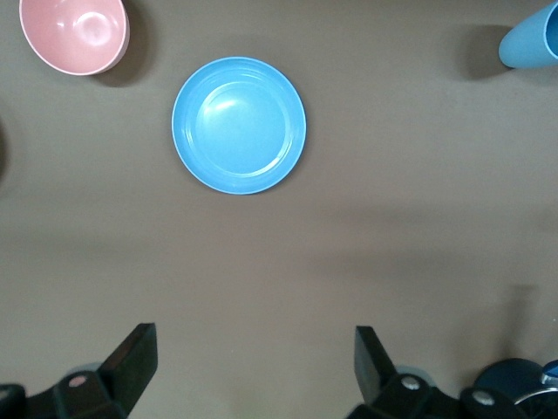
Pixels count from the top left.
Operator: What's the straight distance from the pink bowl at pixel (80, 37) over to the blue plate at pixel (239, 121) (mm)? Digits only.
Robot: 254
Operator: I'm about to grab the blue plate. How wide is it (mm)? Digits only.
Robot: 200
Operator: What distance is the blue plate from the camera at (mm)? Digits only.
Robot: 519
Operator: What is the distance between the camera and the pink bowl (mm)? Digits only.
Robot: 480
